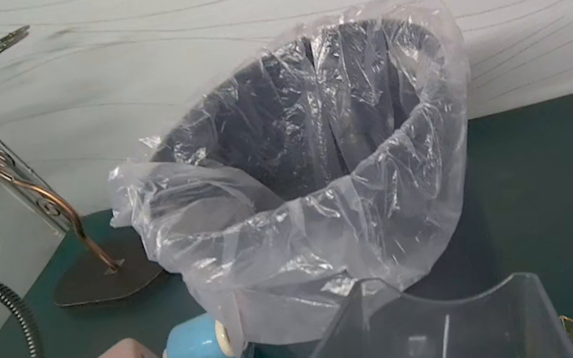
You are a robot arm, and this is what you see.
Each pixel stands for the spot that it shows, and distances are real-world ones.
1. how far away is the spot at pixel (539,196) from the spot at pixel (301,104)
About 12 in, straight-line.
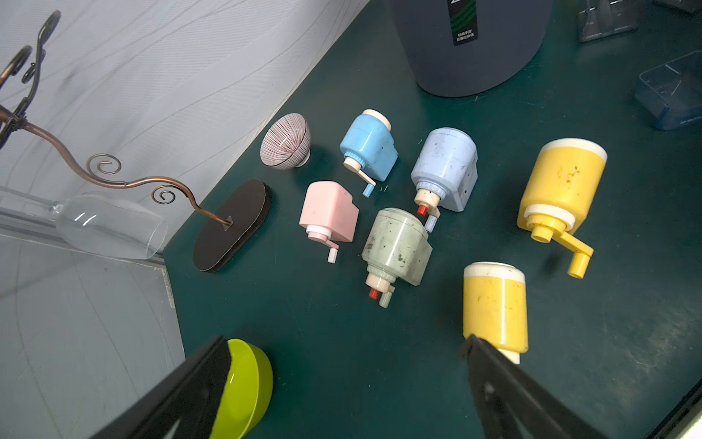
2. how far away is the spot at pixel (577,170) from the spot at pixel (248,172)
About 23 in, straight-line.
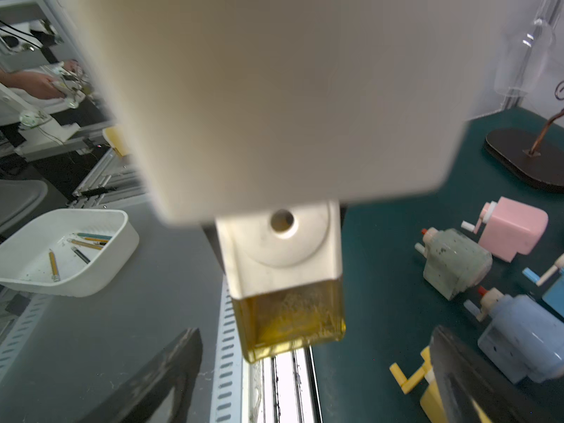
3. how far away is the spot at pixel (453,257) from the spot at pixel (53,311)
About 26 in, straight-line.
